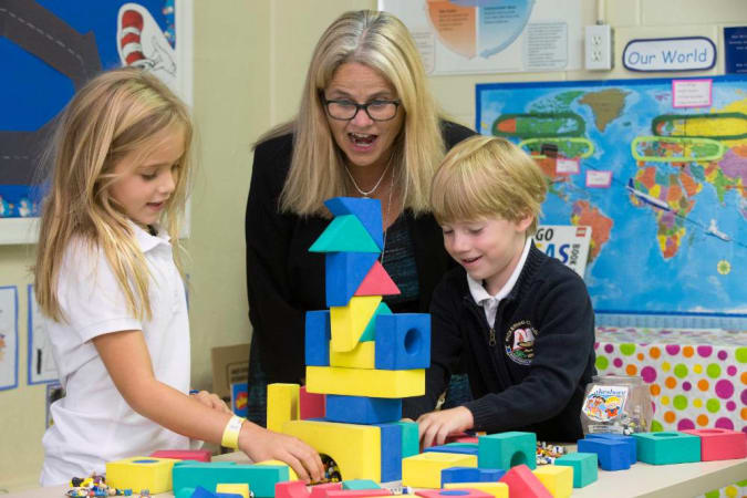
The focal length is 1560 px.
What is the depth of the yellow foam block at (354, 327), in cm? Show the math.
Opposite edges: (366, 296), (335, 351)
Actual size ≈ 8.4 cm
Size in the image = √((366 - 335)² + (351 - 296)²) = 63 px
Depth = focal length · actual size / size in the image = 1560 · 8.4 / 63 = 208.0 cm
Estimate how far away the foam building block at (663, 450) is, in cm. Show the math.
Opposite edges: (637, 449), (701, 446)
Actual size ≈ 9.0 cm
Size in the image = √((701 - 637)² + (449 - 446)²) = 64 px
Depth = focal length · actual size / size in the image = 1560 · 9.0 / 64 = 219.4 cm
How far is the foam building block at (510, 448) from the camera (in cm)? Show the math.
Opposite edges: (477, 451), (536, 451)
Actual size ≈ 7.7 cm
Size in the image = 536 - 477 = 59 px
Depth = focal length · actual size / size in the image = 1560 · 7.7 / 59 = 203.6 cm
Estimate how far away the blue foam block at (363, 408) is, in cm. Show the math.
Opposite edges: (325, 408), (402, 413)
Actual size ≈ 10.2 cm
Size in the image = √((402 - 325)² + (413 - 408)²) = 77 px
Depth = focal length · actual size / size in the image = 1560 · 10.2 / 77 = 206.6 cm
